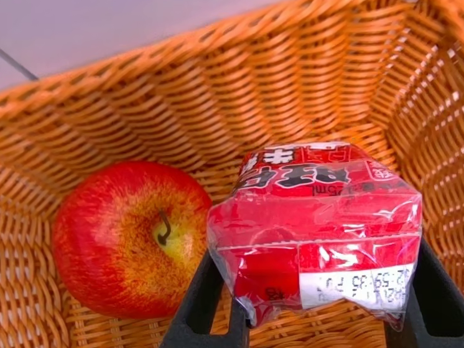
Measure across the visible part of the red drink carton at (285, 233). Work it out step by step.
True span ≈ 4.3 cm
Edge pixels: (207, 235), (421, 232)
Apparent span = √((421 - 207)² + (235 - 232)²) = 214 px
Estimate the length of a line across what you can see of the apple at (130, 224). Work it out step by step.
True span ≈ 7.3 cm
Edge pixels: (117, 317), (139, 161)
Apparent span = √((139 - 117)² + (317 - 161)²) = 158 px
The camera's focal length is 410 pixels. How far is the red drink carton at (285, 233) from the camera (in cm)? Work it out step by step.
Depth = focal length · true span / apparent span = 410 · 4.3 / 214 = 8.2 cm
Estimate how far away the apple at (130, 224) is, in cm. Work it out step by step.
Depth = focal length · true span / apparent span = 410 · 7.3 / 158 = 18.9 cm
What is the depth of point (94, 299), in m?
0.181
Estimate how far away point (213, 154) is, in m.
0.253
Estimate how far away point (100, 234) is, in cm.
17.4
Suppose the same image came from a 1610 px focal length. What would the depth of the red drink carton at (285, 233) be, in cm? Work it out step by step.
Depth = focal length · true span / apparent span = 1610 · 4.3 / 214 = 32.4 cm
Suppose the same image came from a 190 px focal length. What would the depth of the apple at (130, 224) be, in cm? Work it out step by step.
Depth = focal length · true span / apparent span = 190 · 7.3 / 158 = 8.8 cm
